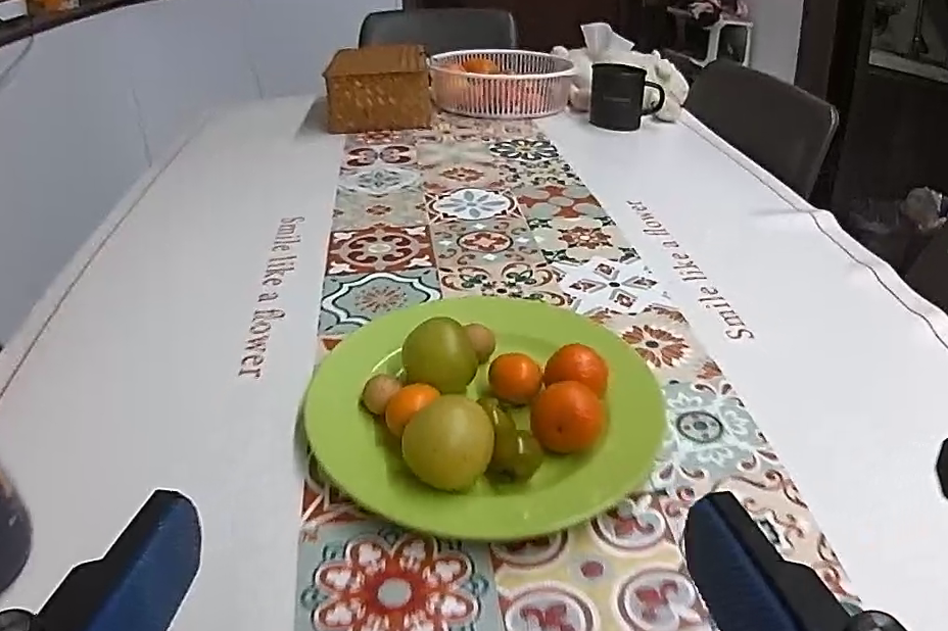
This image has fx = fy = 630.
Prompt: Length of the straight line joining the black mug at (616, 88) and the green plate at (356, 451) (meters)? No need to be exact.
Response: 0.76 m

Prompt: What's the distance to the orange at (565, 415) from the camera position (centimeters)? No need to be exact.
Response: 34 cm

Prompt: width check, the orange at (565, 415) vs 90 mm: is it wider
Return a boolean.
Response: false

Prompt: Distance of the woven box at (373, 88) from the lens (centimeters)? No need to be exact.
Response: 88 cm

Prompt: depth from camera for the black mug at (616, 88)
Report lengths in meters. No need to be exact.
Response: 0.89 m

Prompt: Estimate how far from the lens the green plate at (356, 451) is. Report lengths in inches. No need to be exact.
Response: 14 in

